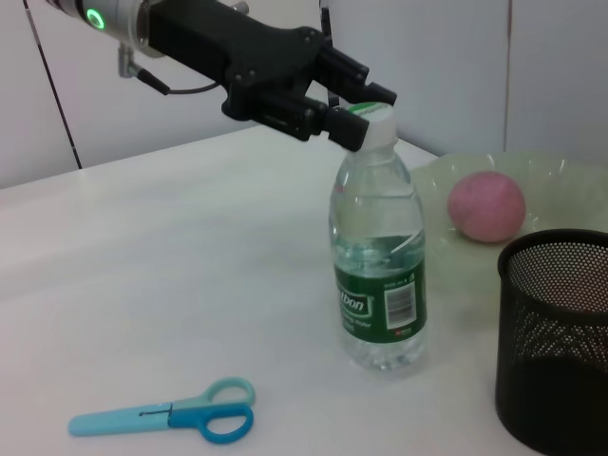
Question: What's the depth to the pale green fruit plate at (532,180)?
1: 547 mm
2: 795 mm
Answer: 1

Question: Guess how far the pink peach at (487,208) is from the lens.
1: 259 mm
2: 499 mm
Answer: 2

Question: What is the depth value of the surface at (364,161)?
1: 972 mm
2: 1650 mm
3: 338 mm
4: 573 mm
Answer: 3

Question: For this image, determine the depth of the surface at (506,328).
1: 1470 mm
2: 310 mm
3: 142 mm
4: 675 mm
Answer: 2

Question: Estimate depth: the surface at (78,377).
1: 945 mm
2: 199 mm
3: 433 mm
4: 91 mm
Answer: 3

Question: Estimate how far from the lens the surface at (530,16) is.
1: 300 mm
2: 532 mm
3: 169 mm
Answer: 2

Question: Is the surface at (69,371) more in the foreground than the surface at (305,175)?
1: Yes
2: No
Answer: 1

